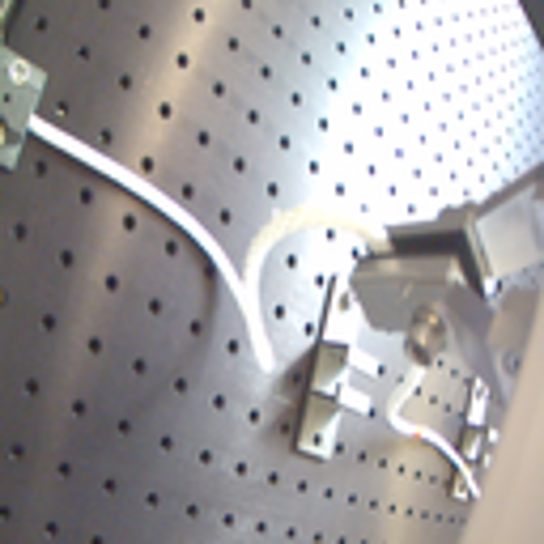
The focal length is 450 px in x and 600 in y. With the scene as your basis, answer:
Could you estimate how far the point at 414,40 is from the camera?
35.2cm

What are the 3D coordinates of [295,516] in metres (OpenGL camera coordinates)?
(0.013, -0.118, -0.276)

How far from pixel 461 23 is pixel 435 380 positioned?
269mm

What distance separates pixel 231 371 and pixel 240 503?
61mm

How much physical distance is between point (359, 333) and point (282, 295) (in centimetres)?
7.0

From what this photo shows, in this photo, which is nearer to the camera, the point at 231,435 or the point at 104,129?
the point at 104,129

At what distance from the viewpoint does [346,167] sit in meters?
0.302

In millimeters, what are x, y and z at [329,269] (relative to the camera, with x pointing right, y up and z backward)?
(35, 3, -293)

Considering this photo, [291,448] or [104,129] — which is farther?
[291,448]

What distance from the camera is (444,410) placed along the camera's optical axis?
0.372 meters

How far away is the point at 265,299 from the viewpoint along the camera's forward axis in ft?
0.864

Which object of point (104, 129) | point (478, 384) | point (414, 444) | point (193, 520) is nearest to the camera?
point (104, 129)

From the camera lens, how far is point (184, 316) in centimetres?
23.4

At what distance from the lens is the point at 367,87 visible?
1.037 ft

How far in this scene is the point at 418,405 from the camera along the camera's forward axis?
1.145ft

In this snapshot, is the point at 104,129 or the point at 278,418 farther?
the point at 278,418

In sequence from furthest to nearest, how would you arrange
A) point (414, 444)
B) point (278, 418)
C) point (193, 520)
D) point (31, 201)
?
point (414, 444)
point (278, 418)
point (193, 520)
point (31, 201)

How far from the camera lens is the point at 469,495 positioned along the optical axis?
1.310 ft

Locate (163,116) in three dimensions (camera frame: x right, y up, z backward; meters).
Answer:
(-0.062, 0.066, -0.236)

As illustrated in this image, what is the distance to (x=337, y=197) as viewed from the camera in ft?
0.973

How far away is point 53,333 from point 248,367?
0.112 metres

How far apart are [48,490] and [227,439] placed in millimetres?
102

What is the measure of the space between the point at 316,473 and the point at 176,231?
15.1 centimetres
